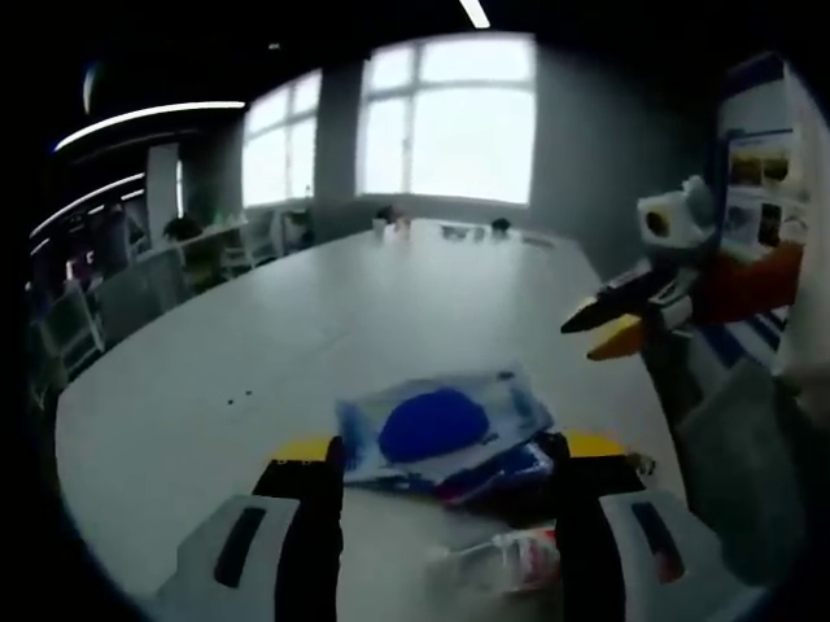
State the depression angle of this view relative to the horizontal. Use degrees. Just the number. 26
